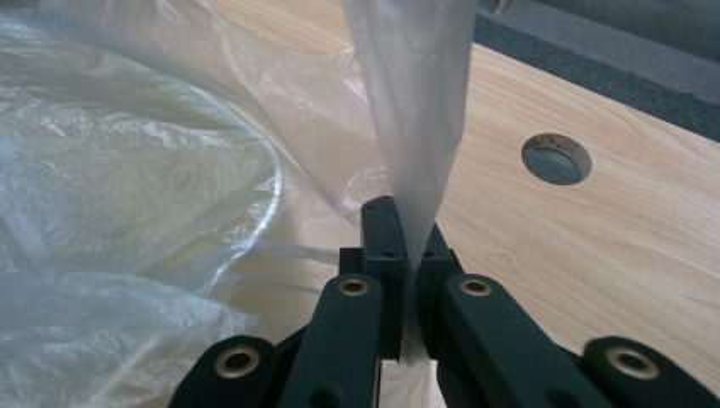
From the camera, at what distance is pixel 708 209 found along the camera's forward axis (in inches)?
9.61

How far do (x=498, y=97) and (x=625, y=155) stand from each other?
0.343 ft

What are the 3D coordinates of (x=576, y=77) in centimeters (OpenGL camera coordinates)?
(68.4, 39.8, -115.3)

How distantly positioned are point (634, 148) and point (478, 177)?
0.122 meters

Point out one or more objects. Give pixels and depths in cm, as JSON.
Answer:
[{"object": "bag", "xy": [415, 153], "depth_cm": 9.7}]

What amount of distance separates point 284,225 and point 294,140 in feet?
0.210

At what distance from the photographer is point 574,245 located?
23.7 cm

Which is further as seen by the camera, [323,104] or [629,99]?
[629,99]

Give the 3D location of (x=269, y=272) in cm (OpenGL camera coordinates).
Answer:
(-5.6, -4.3, -23.0)

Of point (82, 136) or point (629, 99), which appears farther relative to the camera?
point (629, 99)

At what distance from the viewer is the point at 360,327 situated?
61mm

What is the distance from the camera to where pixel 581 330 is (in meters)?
0.209

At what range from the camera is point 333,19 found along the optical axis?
0.388m

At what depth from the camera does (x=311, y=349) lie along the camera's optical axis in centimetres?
5.6

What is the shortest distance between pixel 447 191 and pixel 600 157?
11.9cm

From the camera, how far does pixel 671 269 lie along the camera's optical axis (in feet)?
0.736

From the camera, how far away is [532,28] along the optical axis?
1.304 m

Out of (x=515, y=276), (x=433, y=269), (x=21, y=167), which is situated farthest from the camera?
(x=21, y=167)
